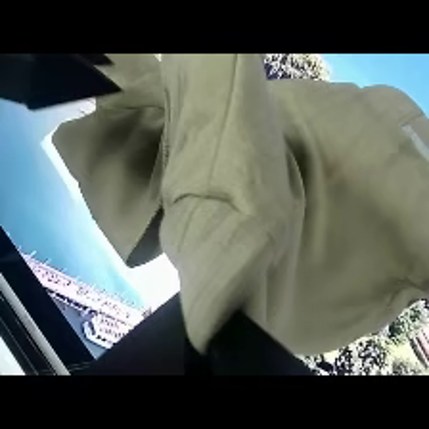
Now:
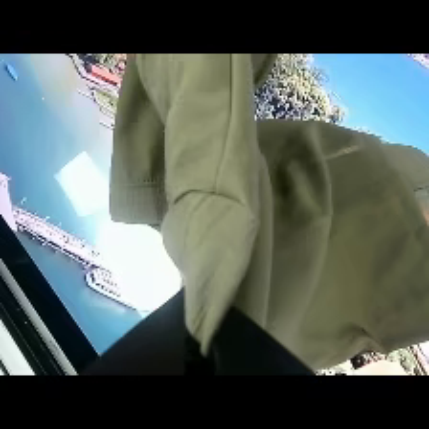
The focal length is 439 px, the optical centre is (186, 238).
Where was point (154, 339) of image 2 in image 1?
on the gripper
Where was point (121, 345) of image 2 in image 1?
on the gripper
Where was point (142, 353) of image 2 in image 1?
on the gripper
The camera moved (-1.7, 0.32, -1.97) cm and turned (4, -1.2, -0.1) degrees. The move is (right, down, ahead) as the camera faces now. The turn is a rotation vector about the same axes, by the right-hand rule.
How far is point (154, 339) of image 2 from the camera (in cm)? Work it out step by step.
Same point in image 1: it moves with the camera, so can't triangulate
Depth ≈ 14.0 cm
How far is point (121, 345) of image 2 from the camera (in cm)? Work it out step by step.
Same point in image 1: it moves with the camera, so can't triangulate
Depth ≈ 13.5 cm
